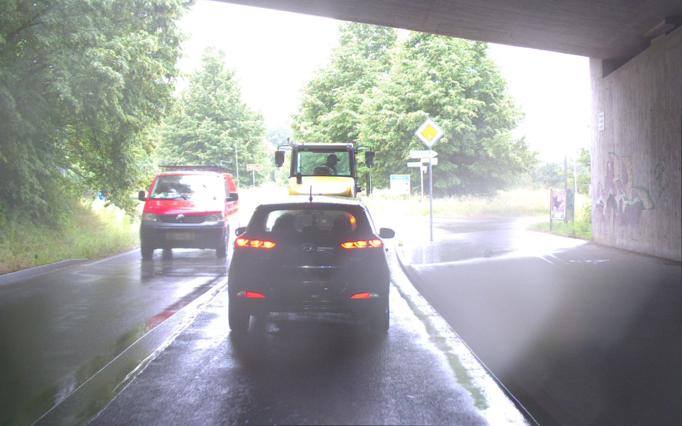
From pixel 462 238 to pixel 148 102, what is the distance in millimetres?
8808

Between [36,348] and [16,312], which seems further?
[16,312]

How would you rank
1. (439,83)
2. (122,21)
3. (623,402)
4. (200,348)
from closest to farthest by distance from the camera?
1. (623,402)
2. (200,348)
3. (122,21)
4. (439,83)

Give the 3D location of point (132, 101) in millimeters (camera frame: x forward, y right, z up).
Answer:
(30206, -5124, 2637)

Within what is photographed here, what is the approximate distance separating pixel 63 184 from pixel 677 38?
18271mm

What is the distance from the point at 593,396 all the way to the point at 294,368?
3076mm

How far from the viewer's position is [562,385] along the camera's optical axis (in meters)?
8.94

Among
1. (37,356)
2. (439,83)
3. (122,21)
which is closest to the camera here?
(37,356)

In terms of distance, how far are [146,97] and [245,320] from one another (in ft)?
61.6

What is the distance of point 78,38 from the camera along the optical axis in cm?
3230

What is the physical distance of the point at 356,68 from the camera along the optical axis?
7151cm

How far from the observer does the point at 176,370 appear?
10.4 metres

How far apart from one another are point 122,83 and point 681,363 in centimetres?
1758

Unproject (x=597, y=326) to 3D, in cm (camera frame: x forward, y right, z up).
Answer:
(1254, 267, -121)

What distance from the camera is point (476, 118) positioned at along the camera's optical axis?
60048mm

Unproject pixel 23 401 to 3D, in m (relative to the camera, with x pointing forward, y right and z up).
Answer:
(9.03, -2.34, -1.42)

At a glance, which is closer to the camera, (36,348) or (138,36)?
(36,348)

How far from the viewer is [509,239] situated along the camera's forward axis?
31.4 meters

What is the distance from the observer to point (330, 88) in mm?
72297

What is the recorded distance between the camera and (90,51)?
27.4 metres

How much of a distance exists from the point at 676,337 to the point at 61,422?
6161mm

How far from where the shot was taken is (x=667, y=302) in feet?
48.7

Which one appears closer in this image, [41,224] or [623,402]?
[623,402]
